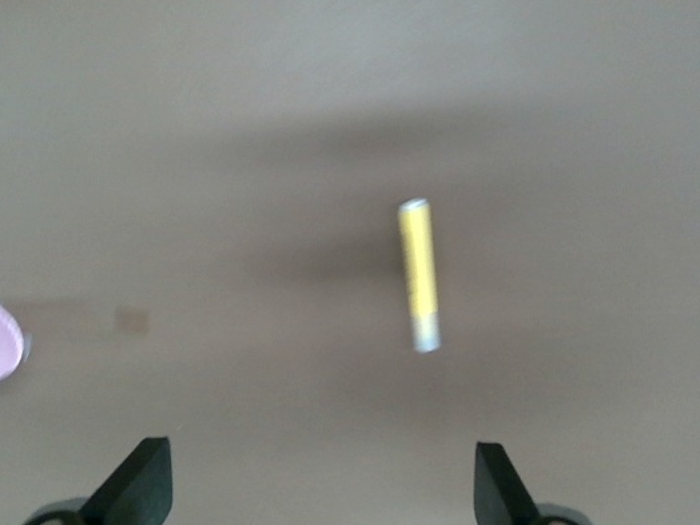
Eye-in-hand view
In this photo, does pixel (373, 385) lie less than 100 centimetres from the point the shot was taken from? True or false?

True

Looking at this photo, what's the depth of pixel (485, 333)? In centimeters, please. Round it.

Approximately 46 centimetres.

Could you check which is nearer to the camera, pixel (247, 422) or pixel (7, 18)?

pixel (7, 18)

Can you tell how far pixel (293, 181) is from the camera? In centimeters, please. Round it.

Maybe 42 centimetres.

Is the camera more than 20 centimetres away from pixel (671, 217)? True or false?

True

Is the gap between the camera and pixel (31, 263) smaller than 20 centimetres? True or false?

False

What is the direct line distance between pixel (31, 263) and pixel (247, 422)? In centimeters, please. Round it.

It's about 24 centimetres.

